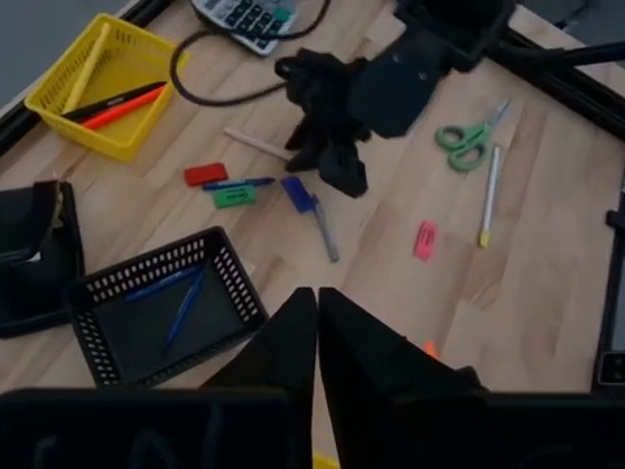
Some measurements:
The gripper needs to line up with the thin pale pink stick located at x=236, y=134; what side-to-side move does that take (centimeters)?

7.1 left

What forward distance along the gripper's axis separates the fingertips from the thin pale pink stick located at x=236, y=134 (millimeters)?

439

